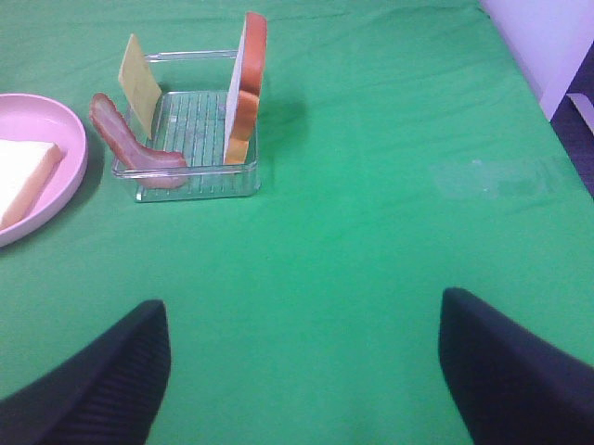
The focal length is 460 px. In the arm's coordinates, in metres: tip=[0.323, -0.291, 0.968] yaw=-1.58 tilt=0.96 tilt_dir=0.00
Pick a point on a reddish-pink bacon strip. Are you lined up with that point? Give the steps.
Reddish-pink bacon strip: pixel (108, 120)
Spot straight below the gripper: below the picture
Offset right in the picture ≈ -0.165 m
Offset up in the picture ≈ 0.259 m
Picture right, in the arm's axes = (cos(yaw), sin(yaw)) = (cos(-1.58), sin(-1.58)) = (-0.009, -1.000)
Picture up, in the arm's axes = (-sin(yaw), cos(yaw)) = (1.000, -0.009)
Move = offset right × picture right + offset up × picture up = -0.165 × (-0.009, -1.000) + 0.259 × (1.000, -0.009) = (0.260, 0.163) m
Goal = tip + move = (0.323, -0.291) + (0.260, 0.163) = (0.583, -0.128) m
Distance to move = √(0.260² + 0.163²) = 0.307 m
Lined up (within 0.02 m)? 0.307 ≥ 0.02, so no
